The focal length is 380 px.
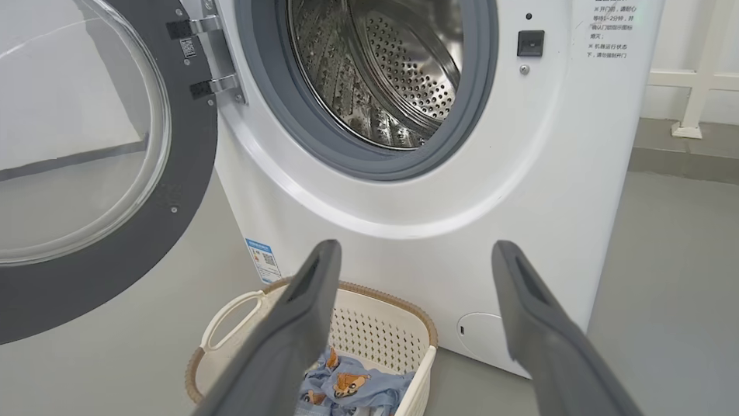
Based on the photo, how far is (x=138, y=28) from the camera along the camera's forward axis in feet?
1.37

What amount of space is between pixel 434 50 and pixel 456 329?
1.569 ft

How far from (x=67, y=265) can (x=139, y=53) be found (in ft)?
0.81

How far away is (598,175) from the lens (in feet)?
1.04

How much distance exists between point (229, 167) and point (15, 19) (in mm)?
301

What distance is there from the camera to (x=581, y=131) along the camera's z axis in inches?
12.02

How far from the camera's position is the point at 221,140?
591 millimetres

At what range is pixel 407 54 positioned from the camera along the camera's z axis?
2.272ft

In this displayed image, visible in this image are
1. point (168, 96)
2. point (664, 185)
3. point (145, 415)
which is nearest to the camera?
point (168, 96)

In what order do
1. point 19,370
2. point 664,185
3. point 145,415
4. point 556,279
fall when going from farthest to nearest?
1. point 664,185
2. point 19,370
3. point 145,415
4. point 556,279

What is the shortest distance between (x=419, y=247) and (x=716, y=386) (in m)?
0.44

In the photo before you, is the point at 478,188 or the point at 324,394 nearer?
the point at 478,188

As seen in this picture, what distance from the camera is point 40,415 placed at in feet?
2.00

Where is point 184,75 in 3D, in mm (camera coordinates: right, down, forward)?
(-222, -158, 470)

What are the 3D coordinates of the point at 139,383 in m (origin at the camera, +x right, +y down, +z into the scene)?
(-0.359, 0.273, 0.635)

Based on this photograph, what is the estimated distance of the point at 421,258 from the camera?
0.49 m

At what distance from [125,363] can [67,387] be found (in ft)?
0.28

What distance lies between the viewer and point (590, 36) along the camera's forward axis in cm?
26.7

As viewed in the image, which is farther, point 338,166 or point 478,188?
point 338,166

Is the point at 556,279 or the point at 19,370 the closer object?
the point at 556,279

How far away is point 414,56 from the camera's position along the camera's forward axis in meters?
0.69

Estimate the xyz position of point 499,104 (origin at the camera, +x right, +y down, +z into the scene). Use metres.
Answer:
(0.121, -0.097, 0.350)

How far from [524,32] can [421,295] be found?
35.4 centimetres
